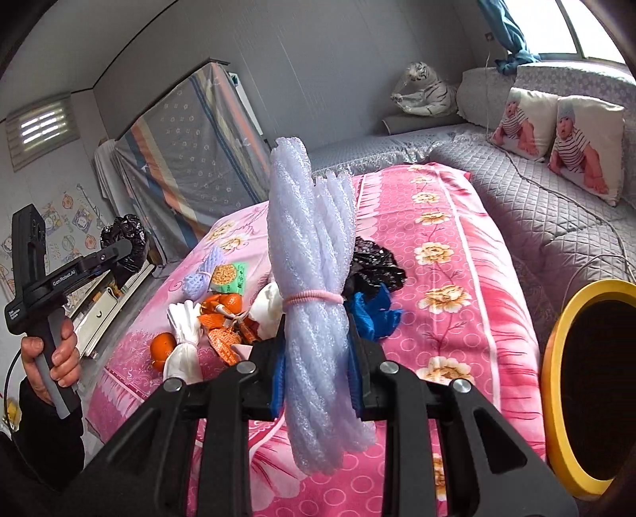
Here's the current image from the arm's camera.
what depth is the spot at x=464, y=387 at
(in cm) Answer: 6.3 cm
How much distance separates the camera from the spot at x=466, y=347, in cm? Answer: 17.2 cm
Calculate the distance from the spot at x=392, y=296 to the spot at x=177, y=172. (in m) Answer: 2.344 m
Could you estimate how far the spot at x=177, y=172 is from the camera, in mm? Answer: 1928 mm
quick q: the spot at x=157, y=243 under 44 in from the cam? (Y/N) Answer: N
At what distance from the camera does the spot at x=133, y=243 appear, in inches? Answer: 8.3 in
